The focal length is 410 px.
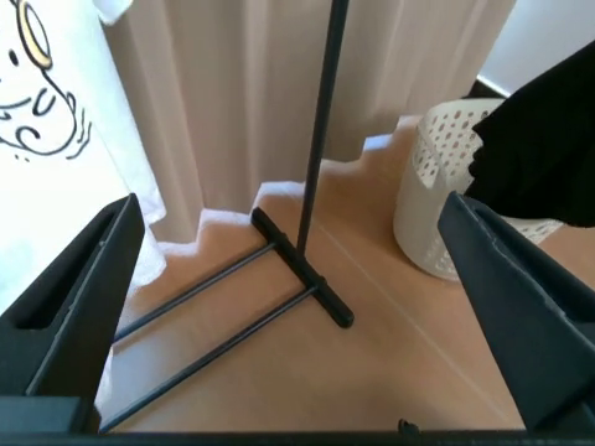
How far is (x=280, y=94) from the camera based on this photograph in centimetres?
95.8

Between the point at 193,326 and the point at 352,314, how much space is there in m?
0.382

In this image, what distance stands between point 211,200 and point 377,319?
1.727ft

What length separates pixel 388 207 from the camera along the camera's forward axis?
4.032ft

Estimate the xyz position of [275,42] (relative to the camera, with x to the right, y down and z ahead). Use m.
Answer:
(-0.047, -0.379, 0.851)

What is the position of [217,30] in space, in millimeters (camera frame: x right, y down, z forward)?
(-143, -342, 710)

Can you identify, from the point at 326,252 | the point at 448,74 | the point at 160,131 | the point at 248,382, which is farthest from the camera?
the point at 448,74

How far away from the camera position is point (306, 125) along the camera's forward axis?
1045 millimetres

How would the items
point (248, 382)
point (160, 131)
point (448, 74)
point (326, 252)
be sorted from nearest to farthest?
point (160, 131), point (248, 382), point (326, 252), point (448, 74)

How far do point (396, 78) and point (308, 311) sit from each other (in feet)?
2.246

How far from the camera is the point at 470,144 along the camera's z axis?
1.146 m

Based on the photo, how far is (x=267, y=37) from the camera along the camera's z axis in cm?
83.0

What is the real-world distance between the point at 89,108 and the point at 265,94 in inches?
20.88

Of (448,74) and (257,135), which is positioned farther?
(448,74)

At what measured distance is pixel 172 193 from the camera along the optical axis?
0.885 m

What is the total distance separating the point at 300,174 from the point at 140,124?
55.7 cm

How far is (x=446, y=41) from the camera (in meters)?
1.219

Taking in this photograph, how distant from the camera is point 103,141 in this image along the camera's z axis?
1.641 ft

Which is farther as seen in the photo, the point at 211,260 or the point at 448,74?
the point at 448,74

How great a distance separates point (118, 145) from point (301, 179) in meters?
0.677

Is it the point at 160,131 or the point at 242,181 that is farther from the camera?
the point at 242,181

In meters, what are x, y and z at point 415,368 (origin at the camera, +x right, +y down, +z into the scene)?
(0.266, 0.331, 0.949)

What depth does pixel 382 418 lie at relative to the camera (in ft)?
2.887
